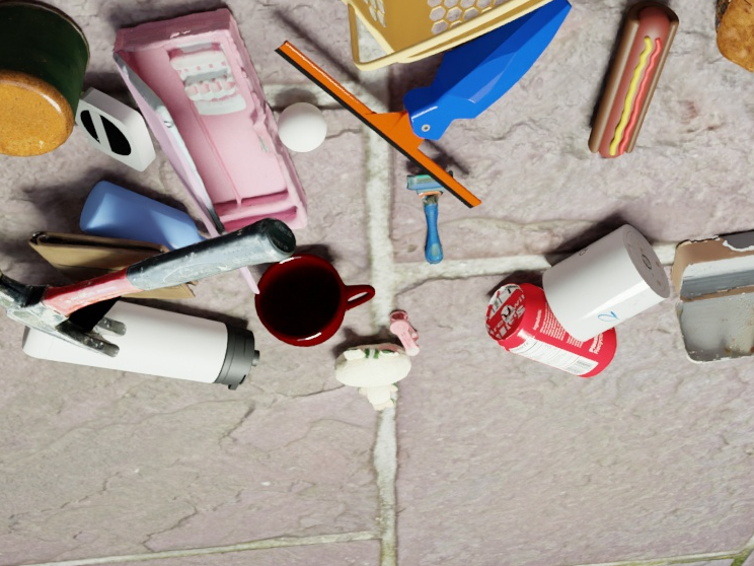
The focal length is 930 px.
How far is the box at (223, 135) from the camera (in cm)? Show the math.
Edge pixels: (160, 20), (244, 226)
Physical size across the view ~ 17.8 cm
Apparent size = sqrt((244 - 160)**2 + (226 - 20)**2) = 222 px
Depth = focal length * physical size / apparent size = 930 * 17.8 / 222 = 74.6 cm
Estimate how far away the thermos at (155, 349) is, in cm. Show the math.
Edge pixels: (26, 327), (257, 363)
Physical size across the view ~ 24.0 cm
Apparent size = sqrt((257 - 26)**2 + (363 - 327)**2) = 234 px
Depth = focal length * physical size / apparent size = 930 * 24.0 / 234 = 95.4 cm
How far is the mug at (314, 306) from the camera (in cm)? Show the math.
Edge pixels: (269, 332), (335, 268)
Physical size across the view ~ 9.1 cm
Apparent size = sqrt((335 - 269)**2 + (332 - 268)**2) = 92 px
Depth = focal length * physical size / apparent size = 930 * 9.1 / 92 = 92.0 cm
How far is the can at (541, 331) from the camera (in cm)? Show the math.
Edge pixels: (489, 301), (611, 362)
Physical size across the view ~ 14.7 cm
Apparent size = sqrt((611 - 489)**2 + (362 - 301)**2) = 136 px
Depth = focal length * physical size / apparent size = 930 * 14.7 / 136 = 100.5 cm
